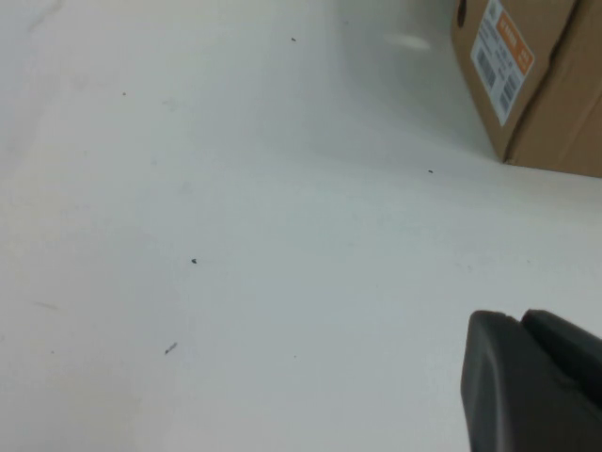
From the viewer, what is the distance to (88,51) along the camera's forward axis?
399 millimetres

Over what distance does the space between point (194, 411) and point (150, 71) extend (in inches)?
10.20

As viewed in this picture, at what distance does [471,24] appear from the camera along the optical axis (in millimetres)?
466

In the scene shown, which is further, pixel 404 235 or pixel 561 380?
pixel 404 235

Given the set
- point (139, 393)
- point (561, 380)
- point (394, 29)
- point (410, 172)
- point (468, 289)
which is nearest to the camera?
point (561, 380)

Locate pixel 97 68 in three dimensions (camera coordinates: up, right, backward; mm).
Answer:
(114, -134, -385)

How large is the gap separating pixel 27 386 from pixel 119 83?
0.225 m

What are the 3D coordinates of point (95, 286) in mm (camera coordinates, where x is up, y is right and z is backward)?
(-21, -89, -253)

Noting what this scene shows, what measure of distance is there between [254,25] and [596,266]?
31.8cm

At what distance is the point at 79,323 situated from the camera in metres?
0.238

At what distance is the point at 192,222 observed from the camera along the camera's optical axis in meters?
0.293

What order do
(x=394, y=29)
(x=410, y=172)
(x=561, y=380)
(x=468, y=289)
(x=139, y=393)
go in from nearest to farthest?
(x=561, y=380)
(x=139, y=393)
(x=468, y=289)
(x=410, y=172)
(x=394, y=29)

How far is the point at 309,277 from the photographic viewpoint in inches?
10.98

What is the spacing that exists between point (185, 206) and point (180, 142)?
58mm

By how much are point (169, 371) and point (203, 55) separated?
0.271m

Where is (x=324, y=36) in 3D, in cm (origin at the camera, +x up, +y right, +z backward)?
(17.0, 2.3, -48.2)

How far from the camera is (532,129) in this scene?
0.360 metres

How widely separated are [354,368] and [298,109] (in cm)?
20.6

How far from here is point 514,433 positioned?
0.067 metres

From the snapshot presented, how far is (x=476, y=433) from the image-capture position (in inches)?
2.82

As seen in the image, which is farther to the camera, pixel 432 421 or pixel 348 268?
pixel 348 268

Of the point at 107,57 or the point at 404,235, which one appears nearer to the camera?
the point at 404,235

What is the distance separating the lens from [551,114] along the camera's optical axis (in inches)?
13.82
